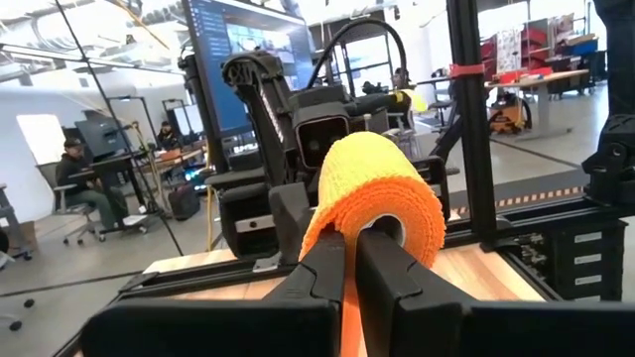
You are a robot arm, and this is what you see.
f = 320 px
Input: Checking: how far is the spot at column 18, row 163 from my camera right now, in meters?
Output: Its depth is about 4.007 m.
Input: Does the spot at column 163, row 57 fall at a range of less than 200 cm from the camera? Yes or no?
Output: No
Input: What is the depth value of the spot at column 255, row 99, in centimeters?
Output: Roughly 51.3 cm from the viewpoint.
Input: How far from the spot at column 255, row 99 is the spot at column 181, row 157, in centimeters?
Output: roughly 435.1 cm
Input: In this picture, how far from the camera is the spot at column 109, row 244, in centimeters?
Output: About 379.9 cm from the camera.
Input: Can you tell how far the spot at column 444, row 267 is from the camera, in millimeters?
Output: 550 mm from the camera.
